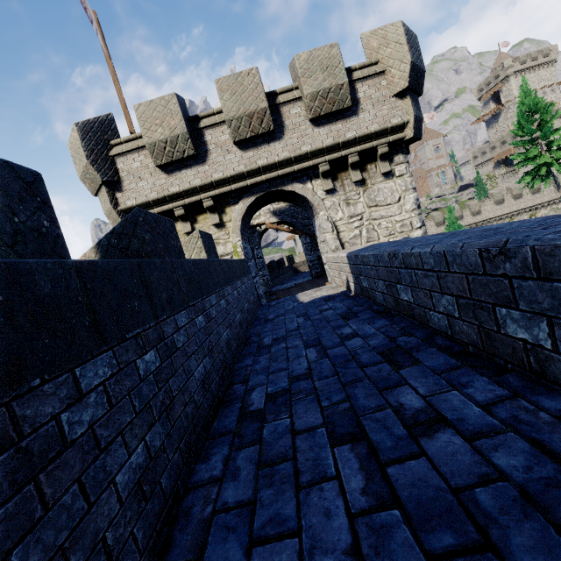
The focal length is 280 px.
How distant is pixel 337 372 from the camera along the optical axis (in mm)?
3059

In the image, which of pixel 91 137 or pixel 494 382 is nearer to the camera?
pixel 494 382

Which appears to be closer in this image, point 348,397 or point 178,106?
point 348,397

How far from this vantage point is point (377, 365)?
2.95m

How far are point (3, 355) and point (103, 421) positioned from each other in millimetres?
616

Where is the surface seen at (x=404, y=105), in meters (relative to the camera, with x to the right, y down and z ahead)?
(3.93, -5.55, 8.90)

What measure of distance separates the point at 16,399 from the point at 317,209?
9270 mm

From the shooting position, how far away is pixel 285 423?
2.39 meters

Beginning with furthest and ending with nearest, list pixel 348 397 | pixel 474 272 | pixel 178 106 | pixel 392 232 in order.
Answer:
pixel 392 232 → pixel 178 106 → pixel 348 397 → pixel 474 272

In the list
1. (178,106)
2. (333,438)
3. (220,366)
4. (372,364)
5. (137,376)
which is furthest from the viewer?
(178,106)

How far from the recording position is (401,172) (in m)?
9.54

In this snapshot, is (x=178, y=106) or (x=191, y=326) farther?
(x=178, y=106)

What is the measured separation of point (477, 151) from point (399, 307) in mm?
86645

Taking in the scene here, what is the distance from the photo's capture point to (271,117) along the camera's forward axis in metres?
8.59

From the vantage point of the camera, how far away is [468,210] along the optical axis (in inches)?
1796

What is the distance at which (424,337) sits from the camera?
3.31m

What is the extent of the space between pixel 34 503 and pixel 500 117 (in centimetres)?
9404

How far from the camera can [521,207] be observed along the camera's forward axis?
45.6m

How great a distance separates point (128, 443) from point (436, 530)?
1.61m

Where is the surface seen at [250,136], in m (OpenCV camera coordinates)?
(-0.94, -4.49, 8.73)

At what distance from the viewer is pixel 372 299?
18.1ft

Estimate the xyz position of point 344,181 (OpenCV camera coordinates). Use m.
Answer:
(2.20, -3.39, 9.56)

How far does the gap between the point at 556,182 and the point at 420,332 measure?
3635 cm
